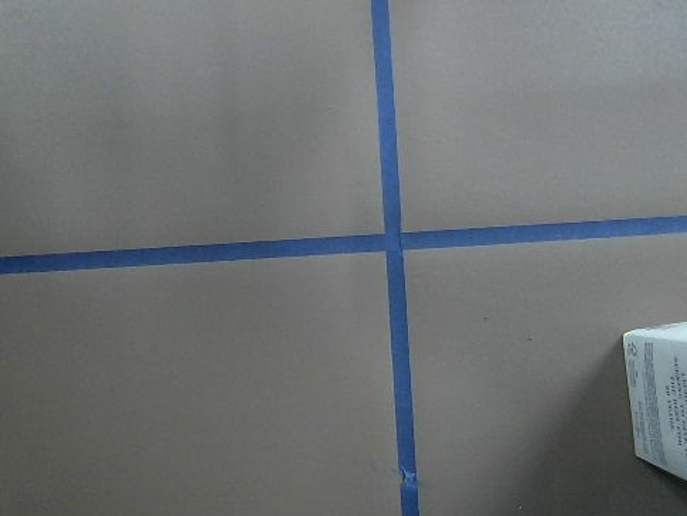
(1) Distance of the surface at (529, 29) from the lens? Use a full sentence.
Solution: From the look of it, the surface at (529, 29) is 15.0 inches from the camera.
(2) Give me the depth of the surface at (405, 77). Use a full sentence.
Solution: The camera is separated from the surface at (405, 77) by 15.0 inches.
(3) What's the straight distance from the surface at (529, 29) over to the surface at (405, 77)? Use a full sentence.
Solution: The 3D distance between the surface at (529, 29) and the surface at (405, 77) comes to 2.9 inches.
(4) Under 30 inches from the camera, the surface at (636, 160)? Answer yes or no.
Solution: Yes
